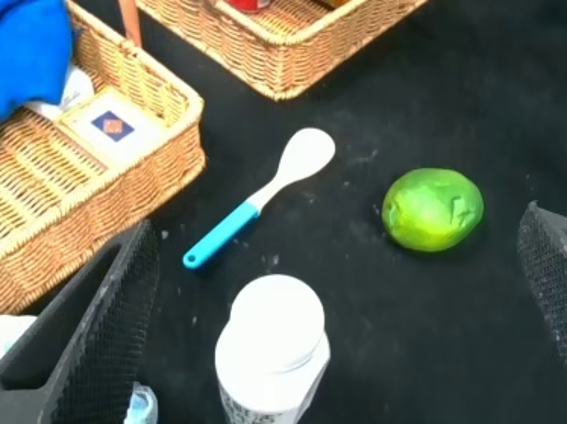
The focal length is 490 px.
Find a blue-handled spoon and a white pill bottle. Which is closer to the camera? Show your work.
Blue-handled spoon: pixel (263, 196), depth ≈ 41.3 cm
White pill bottle: pixel (270, 353), depth ≈ 20.3 cm
Compare the depths: 20.3 < 41.3
Closer: white pill bottle
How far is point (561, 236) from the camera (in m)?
0.101
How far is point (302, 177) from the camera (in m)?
0.432
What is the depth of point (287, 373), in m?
0.216
